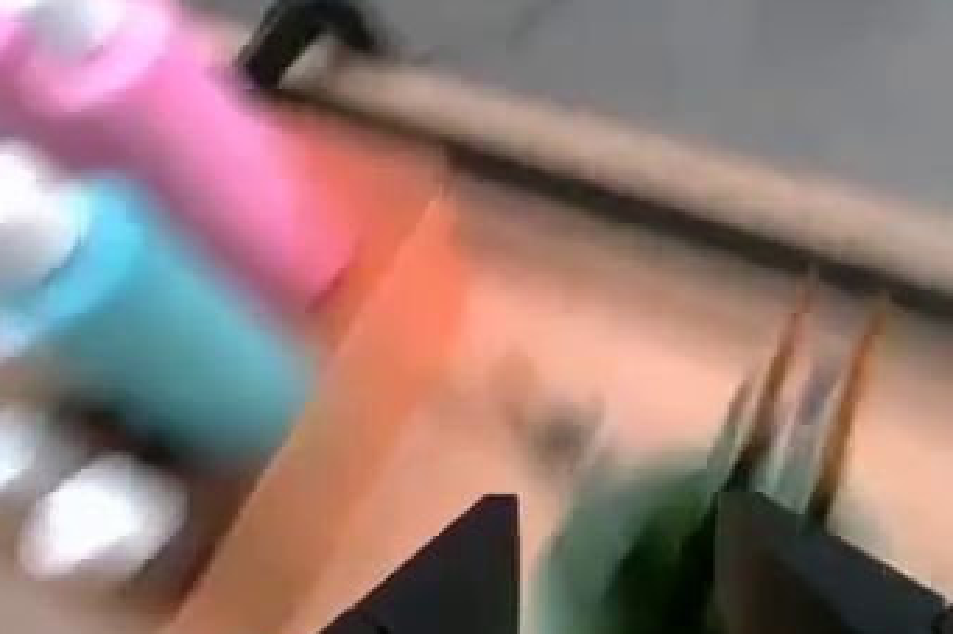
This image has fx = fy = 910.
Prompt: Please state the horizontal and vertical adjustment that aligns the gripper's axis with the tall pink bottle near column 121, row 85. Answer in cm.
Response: It's 13.8 centimeters left and 4.1 centimeters up.

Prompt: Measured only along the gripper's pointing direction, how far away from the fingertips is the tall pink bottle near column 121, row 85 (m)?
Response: About 0.187 meters along the axis.

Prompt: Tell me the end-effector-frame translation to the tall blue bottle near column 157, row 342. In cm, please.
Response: It's 12.1 centimeters left, 2.8 centimeters down and 14.9 centimeters forward in the gripper's frame.

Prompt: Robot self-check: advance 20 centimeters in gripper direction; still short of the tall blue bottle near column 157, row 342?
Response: nope

